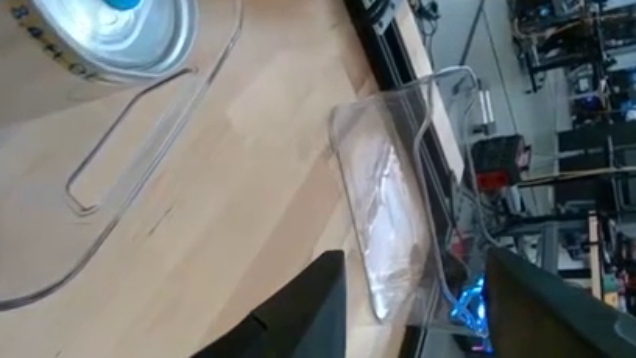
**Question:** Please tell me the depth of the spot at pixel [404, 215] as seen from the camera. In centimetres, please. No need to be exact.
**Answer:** Approximately 61 centimetres.

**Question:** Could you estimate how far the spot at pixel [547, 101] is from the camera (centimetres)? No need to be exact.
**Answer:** It's 416 centimetres away.

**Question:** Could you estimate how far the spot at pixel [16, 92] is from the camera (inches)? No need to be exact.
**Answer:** Looks like 6 inches.

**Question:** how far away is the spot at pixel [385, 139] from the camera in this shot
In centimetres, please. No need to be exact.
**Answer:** About 60 centimetres.

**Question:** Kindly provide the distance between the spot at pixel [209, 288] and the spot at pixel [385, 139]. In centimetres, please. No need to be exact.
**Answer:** Just about 32 centimetres.

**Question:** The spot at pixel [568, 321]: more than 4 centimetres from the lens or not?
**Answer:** Yes.

